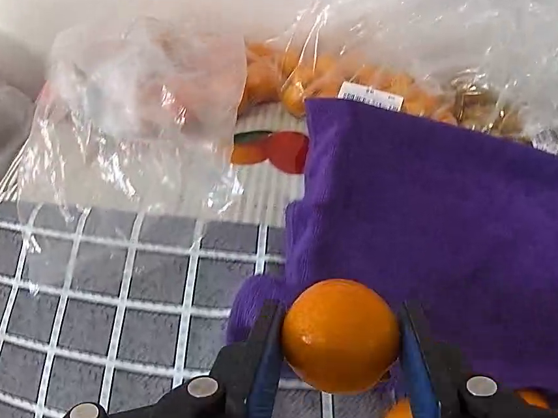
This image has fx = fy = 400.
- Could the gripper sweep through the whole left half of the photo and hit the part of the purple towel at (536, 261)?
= no
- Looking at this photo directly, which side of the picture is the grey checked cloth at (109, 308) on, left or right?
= left
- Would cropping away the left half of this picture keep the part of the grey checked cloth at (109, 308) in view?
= no
